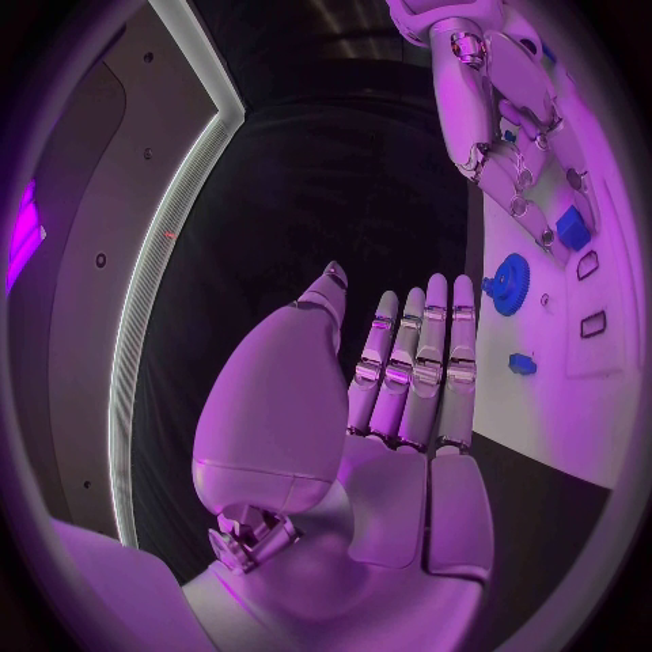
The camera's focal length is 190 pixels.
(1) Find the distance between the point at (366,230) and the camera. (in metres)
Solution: 0.620 m
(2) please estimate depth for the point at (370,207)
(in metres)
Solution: 0.635 m
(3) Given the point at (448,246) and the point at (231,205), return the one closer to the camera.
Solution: the point at (448,246)
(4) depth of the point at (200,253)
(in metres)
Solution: 0.809 m
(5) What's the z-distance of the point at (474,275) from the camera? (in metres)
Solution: 0.259 m
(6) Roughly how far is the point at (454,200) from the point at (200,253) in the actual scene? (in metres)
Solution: 1.210 m
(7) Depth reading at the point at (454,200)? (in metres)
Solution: 0.560 m
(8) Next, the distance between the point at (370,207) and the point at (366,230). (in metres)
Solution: 0.091 m
